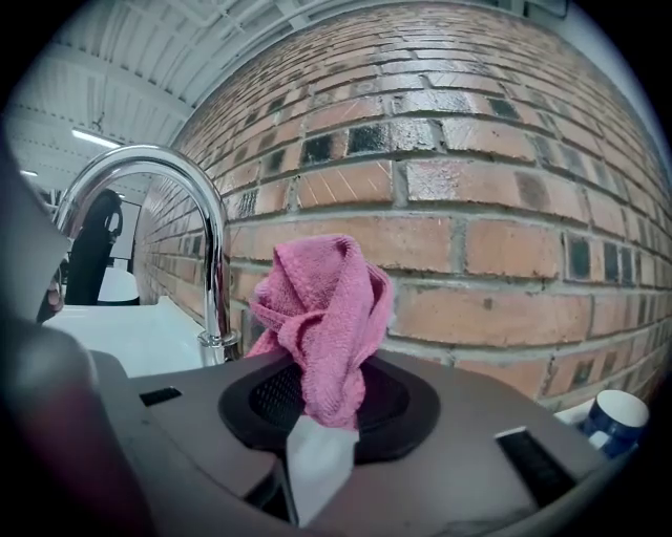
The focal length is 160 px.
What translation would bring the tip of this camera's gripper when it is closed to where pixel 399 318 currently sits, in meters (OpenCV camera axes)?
(0.065, -0.008, 0.022)

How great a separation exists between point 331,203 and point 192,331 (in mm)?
372

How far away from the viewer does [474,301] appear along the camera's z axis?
0.342 feet

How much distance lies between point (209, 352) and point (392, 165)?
25.9cm

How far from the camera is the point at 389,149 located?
0.464 feet

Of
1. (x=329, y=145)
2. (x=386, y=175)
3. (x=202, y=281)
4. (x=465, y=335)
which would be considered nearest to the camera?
(x=465, y=335)

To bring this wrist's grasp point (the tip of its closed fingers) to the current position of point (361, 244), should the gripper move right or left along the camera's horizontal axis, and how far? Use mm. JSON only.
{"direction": "right", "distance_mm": 34}

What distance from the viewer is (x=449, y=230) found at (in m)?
0.12

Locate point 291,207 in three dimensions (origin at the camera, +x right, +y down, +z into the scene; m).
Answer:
(-0.051, -0.074, 0.185)

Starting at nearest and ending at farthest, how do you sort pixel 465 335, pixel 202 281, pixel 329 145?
pixel 465 335, pixel 329 145, pixel 202 281

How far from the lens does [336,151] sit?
0.544 ft

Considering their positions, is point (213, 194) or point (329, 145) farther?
point (329, 145)

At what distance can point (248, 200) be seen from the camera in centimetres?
22.3

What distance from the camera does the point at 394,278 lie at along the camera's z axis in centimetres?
13.4

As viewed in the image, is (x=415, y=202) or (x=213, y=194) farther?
(x=415, y=202)

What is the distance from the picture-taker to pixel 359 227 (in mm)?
150

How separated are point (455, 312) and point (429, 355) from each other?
1.71 inches

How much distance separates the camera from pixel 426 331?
119 mm

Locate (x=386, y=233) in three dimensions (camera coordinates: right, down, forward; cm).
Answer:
(4.9, -3.1, 13.9)

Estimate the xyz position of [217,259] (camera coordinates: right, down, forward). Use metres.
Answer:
(-0.099, -0.006, 0.118)

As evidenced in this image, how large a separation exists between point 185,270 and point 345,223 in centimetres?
42.2

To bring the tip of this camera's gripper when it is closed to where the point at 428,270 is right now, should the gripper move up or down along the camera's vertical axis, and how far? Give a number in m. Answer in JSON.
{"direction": "up", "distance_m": 0.050}

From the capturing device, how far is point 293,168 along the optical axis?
0.19 m

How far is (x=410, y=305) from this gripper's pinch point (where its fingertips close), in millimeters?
78

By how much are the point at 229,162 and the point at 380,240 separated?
36.0 cm

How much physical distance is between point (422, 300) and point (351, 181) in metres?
0.14
